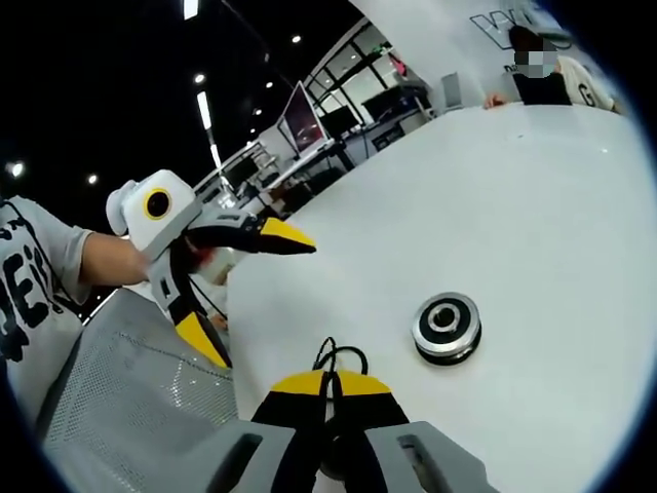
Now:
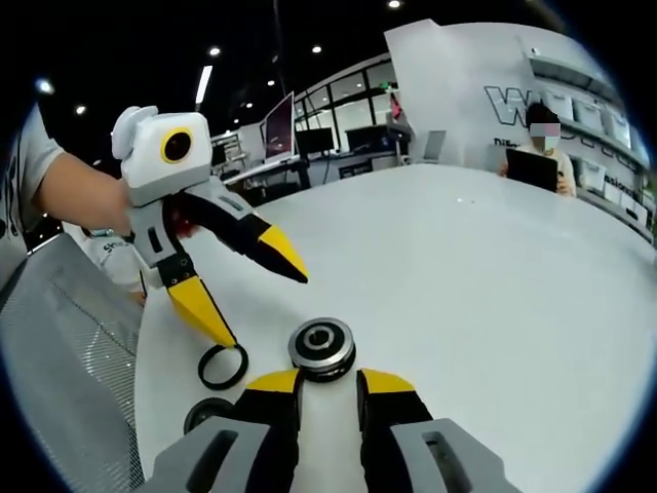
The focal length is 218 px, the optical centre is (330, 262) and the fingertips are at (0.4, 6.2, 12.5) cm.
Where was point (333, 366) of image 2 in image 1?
[466, 345]
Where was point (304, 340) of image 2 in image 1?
[429, 322]
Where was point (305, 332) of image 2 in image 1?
[428, 313]
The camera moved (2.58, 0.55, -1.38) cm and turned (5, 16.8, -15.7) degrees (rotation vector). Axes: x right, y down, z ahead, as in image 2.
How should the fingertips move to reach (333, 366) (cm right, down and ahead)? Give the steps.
In image 1: (466, 345)
Lens distortion: too large to triangulate
Depth: about 11.7 cm
Right of the camera: about 0.2 cm
Down from the camera: about 6.1 cm
From the fingertips = (right, down, depth) - fingertips = (0.2, 6.1, 11.7) - (0.4, 6.2, 12.5) = (-0.2, -0.1, -0.8) cm
Between the fingers? yes
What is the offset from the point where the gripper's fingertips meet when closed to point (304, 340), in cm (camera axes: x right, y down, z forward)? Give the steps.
In image 1: (429, 322)
Lens distortion: too large to triangulate
Depth: about 13.2 cm
Right of the camera: about -1.6 cm
Down from the camera: about 5.0 cm
From the fingertips = (right, down, depth) - fingertips = (-1.6, 5.0, 13.2) - (0.4, 6.2, 12.5) = (-2.0, -1.2, 0.7) cm
Between the fingers? maybe
